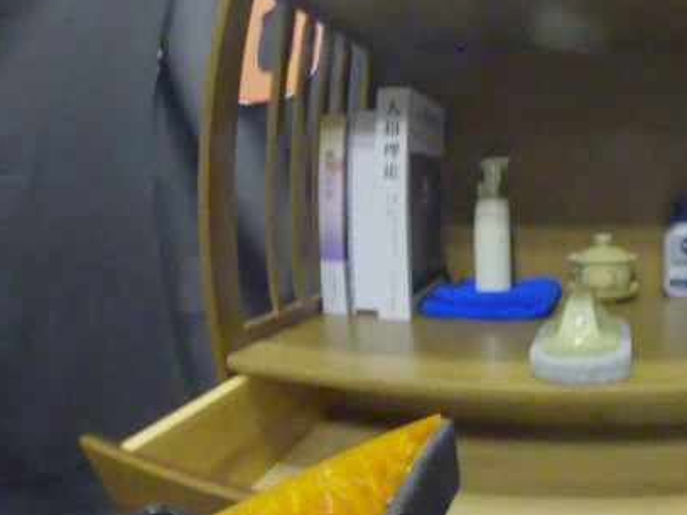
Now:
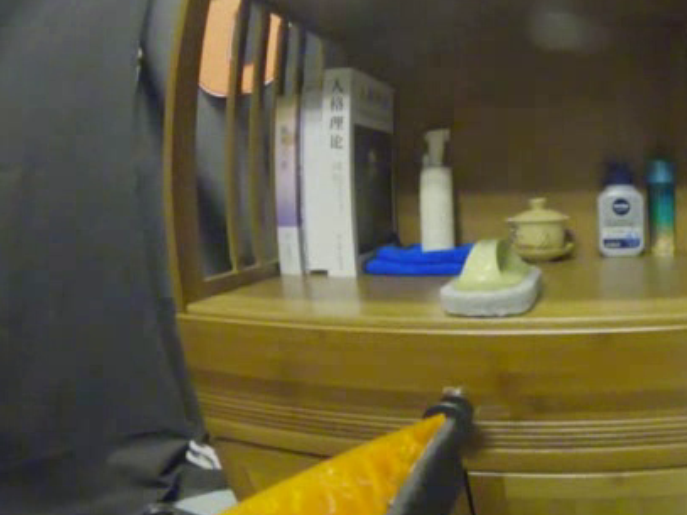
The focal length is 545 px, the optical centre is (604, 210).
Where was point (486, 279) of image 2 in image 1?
[584, 342]
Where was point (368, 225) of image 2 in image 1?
[421, 261]
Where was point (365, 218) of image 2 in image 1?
[418, 254]
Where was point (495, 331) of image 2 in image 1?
[592, 398]
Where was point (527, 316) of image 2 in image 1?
[624, 379]
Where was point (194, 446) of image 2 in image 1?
hidden
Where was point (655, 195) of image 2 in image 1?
out of view
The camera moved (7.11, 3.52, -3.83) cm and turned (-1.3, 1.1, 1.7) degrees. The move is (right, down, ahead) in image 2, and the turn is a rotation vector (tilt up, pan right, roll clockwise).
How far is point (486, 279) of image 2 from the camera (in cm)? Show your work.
Same point in image 1: (584, 342)
Lens distortion: too large to triangulate
Depth by eye ≈ 41.4 cm
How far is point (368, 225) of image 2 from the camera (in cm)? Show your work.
Same point in image 1: (421, 261)
Lens distortion: too large to triangulate
Depth by eye ≈ 62.1 cm
